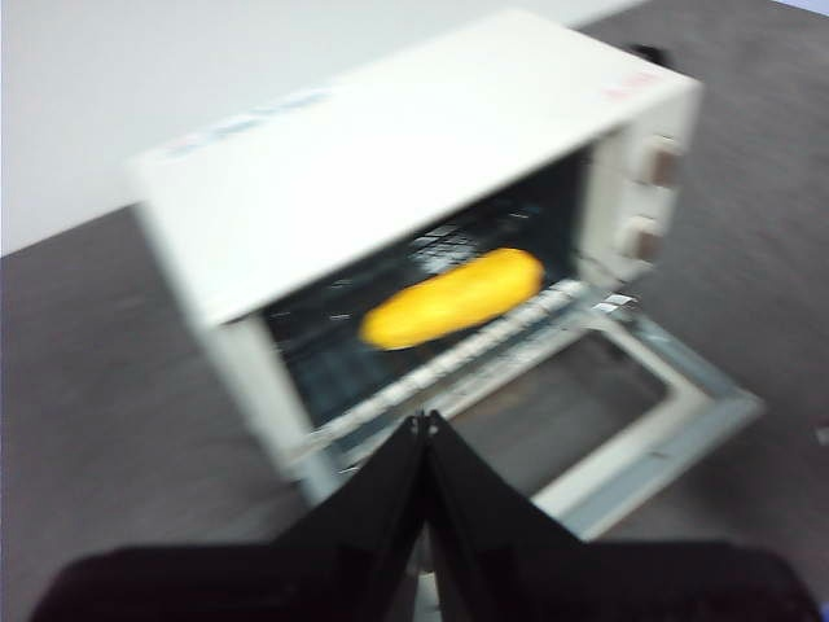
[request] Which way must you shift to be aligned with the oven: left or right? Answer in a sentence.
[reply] To bring the tool in line with the oven, nudge it right.
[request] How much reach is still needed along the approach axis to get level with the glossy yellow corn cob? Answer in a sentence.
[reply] Along the tool axis, the glossy yellow corn cob sits beyond the tool tip by 29.1 cm.
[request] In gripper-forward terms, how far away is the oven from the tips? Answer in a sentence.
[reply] Counting only the direction the gripper points, the oven is ahead of the jaw tips by 30.3 cm.
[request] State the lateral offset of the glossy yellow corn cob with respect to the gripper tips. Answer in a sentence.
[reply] The side-to-side move that centers the gripper on the glossy yellow corn cob is 2.8 cm right.
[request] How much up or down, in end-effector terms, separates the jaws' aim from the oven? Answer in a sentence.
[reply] From the hand camera's perspective, the oven is offset from the gripper centerline by 4.5 cm up.
